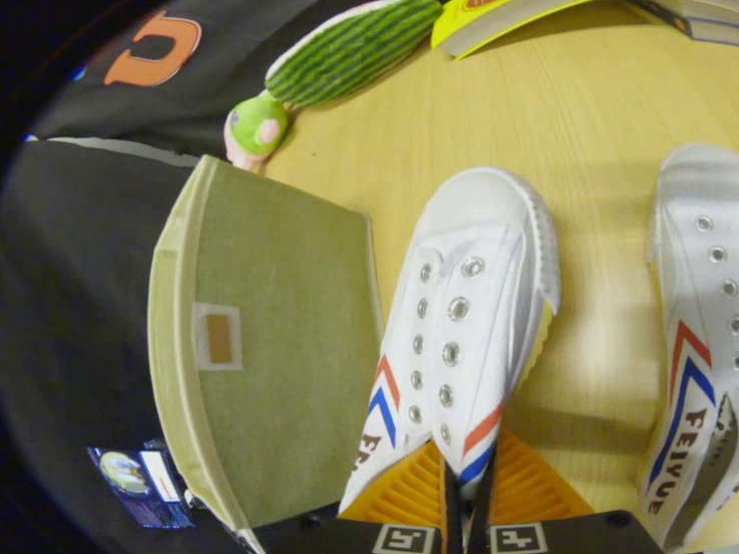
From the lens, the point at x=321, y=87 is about 0.406 m away.
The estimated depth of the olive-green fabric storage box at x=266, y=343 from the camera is 0.201 m.
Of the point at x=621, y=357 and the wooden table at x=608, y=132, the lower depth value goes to the point at x=621, y=357.
